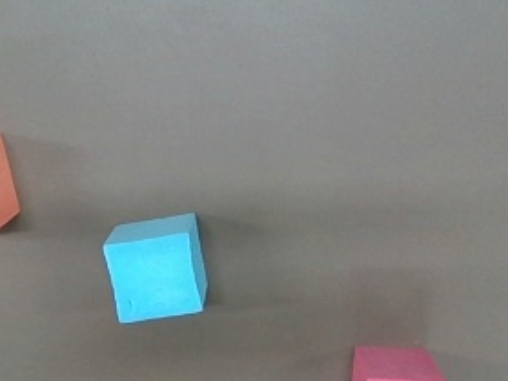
Verify: width of the block at [155, 254] > 30mm? Write 1 for yes and 0 for no.
1
